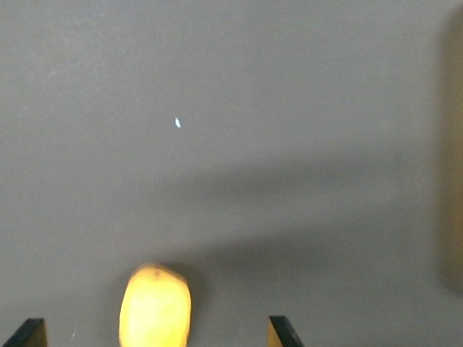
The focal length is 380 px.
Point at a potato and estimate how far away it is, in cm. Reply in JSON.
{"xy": [155, 319], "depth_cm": 29.6}
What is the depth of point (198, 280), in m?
0.349
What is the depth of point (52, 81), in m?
0.308
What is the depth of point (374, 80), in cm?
31.1
